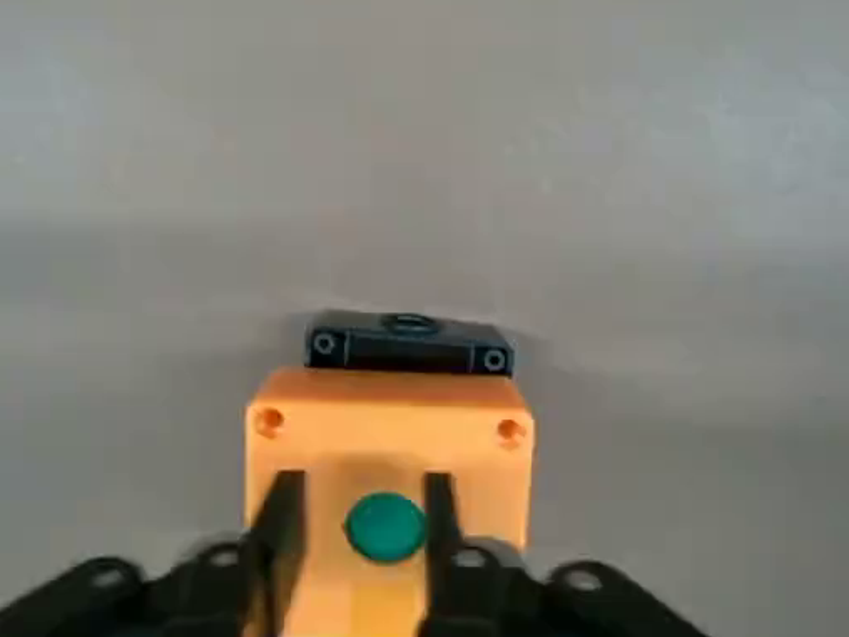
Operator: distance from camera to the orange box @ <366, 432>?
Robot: Maybe 17 cm.
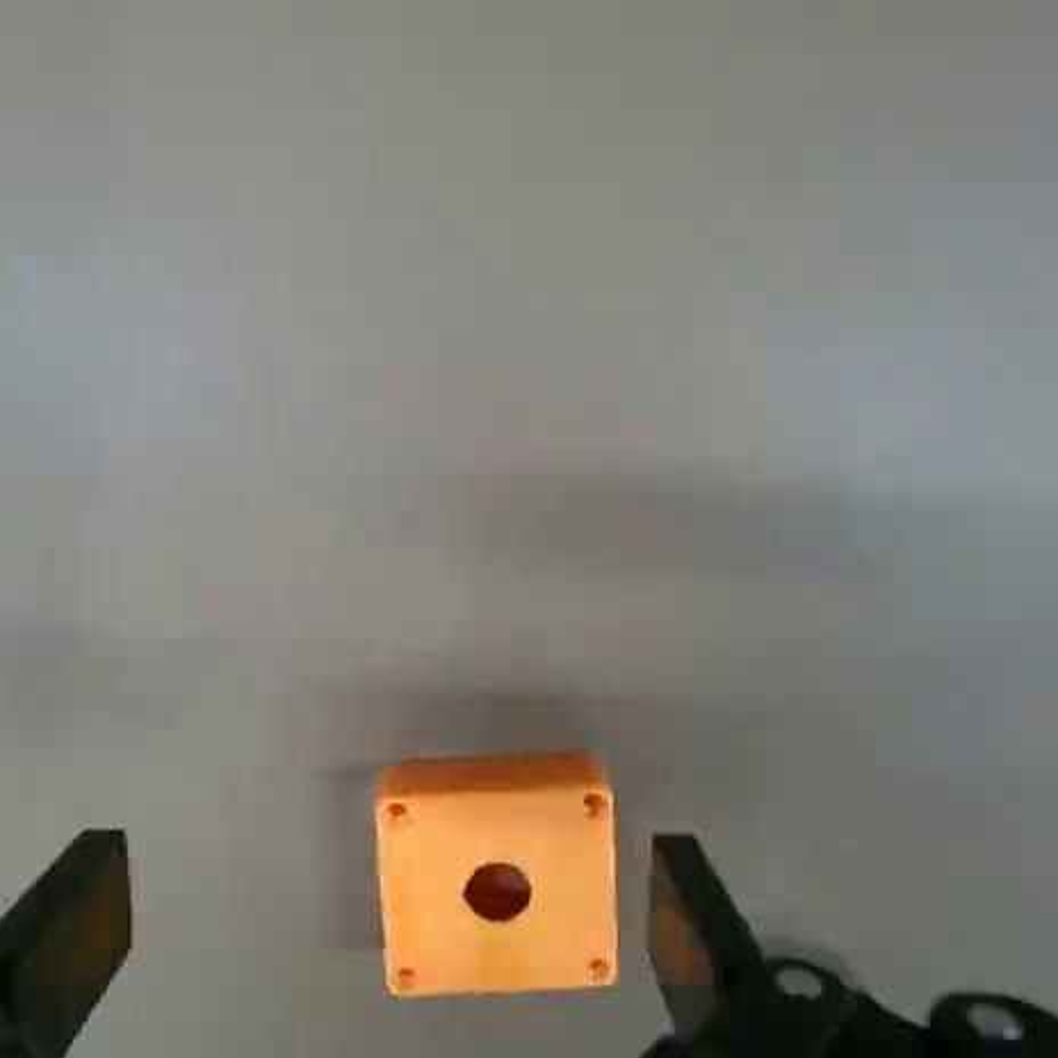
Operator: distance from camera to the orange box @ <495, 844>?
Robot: Maybe 28 cm.
